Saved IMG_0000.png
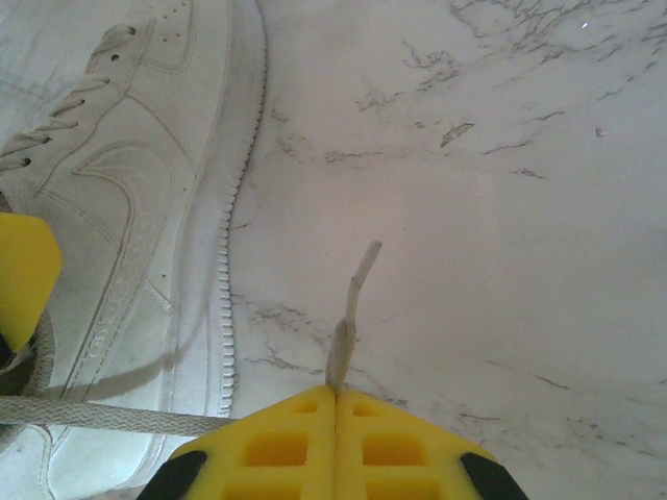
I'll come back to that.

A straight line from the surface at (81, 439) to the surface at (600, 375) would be 17 centimetres long.
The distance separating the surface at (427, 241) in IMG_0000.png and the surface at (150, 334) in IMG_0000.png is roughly 12 centimetres.
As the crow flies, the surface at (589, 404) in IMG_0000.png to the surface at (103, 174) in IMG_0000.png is 19 centimetres.
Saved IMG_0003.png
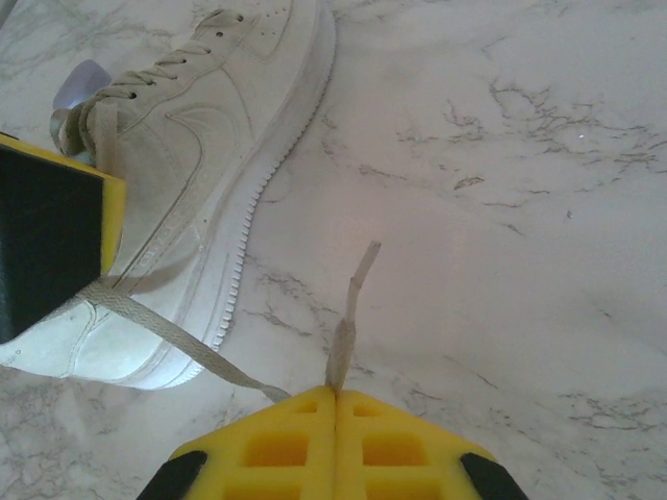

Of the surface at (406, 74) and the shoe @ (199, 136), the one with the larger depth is the surface at (406, 74).
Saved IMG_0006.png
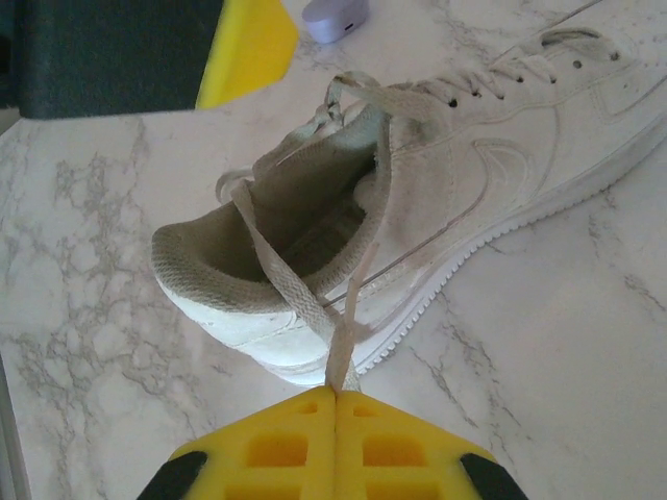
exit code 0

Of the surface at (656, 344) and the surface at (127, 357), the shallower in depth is the surface at (656, 344).
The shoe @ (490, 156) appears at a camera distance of 16 centimetres.
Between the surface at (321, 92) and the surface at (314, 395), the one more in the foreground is the surface at (314, 395).
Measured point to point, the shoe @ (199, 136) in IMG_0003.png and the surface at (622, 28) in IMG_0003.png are 22 centimetres apart.
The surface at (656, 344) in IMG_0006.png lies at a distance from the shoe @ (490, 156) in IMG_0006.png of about 11 centimetres.
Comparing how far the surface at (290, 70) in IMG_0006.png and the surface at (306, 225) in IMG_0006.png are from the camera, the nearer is the surface at (306, 225) in IMG_0006.png.
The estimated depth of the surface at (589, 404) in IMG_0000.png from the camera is 12 centimetres.
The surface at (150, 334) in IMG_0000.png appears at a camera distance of 17 centimetres.
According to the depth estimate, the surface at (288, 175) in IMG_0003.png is 26 centimetres from the camera.
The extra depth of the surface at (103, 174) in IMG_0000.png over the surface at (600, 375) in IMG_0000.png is 4 centimetres.
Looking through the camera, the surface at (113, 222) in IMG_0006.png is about 35 centimetres away.
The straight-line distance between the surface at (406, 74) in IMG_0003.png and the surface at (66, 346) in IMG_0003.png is 23 centimetres.
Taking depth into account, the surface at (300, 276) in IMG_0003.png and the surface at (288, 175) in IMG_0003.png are 7 centimetres apart.
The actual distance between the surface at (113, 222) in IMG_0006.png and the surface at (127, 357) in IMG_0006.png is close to 13 centimetres.
